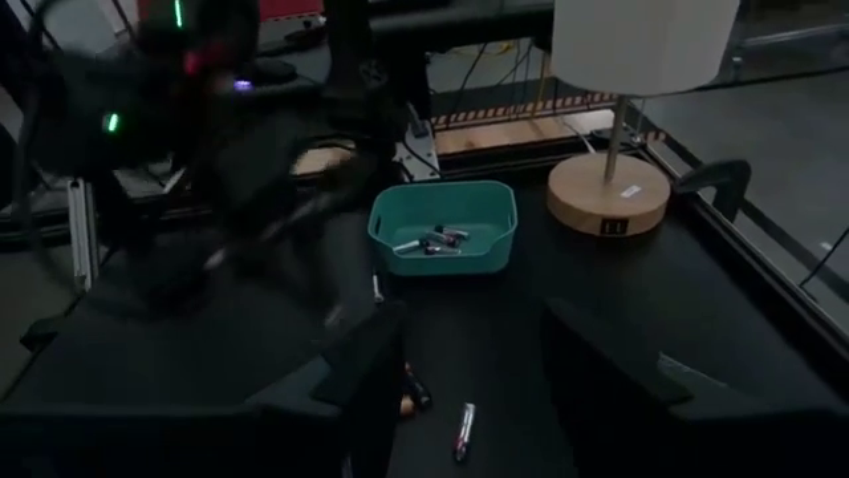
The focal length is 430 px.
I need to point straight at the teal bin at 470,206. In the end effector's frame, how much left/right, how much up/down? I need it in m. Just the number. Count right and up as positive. [0.038, -0.086]
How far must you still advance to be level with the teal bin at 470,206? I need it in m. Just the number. 0.399
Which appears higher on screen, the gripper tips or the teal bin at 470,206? the teal bin at 470,206
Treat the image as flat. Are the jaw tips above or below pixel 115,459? above
